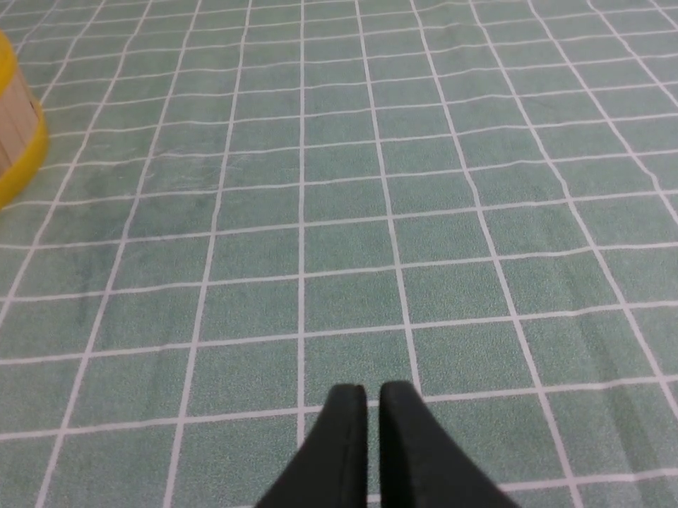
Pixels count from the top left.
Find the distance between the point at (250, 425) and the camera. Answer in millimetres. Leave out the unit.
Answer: 257
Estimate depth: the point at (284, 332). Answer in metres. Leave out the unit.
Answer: 0.293
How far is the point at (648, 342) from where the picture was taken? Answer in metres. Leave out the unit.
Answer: 0.272
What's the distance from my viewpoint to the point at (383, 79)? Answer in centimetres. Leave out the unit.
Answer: 47.4
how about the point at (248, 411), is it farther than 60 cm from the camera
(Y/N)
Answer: N
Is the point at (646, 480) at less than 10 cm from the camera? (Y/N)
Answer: N
